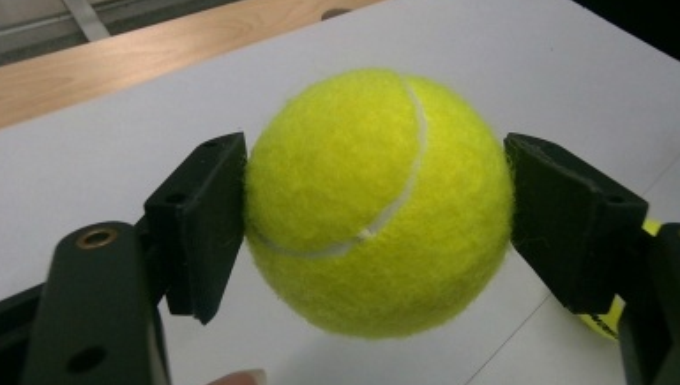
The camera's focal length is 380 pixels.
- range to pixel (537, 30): 40.9cm
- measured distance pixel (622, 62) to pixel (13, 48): 171.4cm
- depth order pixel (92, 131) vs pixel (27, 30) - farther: pixel (27, 30)
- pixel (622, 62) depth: 39.2cm
